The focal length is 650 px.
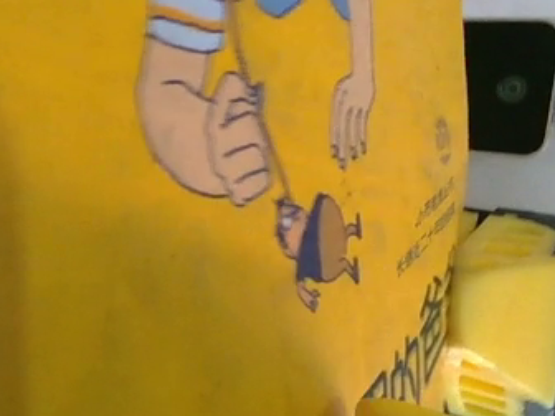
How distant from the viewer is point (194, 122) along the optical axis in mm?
63

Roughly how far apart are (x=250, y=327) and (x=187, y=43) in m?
0.031

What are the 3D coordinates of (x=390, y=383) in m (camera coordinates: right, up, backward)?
(0.018, -0.028, -0.106)

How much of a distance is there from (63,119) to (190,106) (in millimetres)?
16

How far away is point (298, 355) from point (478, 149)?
15.5 centimetres

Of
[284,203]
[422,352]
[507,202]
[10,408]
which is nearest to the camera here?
[10,408]

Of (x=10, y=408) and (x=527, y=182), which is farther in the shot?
(x=527, y=182)

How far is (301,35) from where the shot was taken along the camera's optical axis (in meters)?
0.083

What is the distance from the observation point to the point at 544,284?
0.145 m

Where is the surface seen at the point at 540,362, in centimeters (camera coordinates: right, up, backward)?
(5.5, -3.3, -14.4)

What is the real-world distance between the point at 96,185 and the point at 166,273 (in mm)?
12

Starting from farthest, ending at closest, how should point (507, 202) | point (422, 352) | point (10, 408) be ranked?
point (507, 202) > point (422, 352) > point (10, 408)

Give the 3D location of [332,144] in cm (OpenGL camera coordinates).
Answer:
(0.7, 0.9, -9.1)

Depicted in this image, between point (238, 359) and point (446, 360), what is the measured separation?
0.081m

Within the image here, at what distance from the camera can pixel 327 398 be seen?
86mm

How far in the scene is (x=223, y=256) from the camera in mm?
67

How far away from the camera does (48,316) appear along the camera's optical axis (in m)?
0.048

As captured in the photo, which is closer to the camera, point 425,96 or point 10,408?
point 10,408

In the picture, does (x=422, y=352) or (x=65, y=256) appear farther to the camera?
(x=422, y=352)

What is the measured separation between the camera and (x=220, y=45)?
6.7cm

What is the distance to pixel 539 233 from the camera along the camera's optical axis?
0.169 meters

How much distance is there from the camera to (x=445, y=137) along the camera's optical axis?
0.141 m

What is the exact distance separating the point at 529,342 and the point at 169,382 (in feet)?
0.344
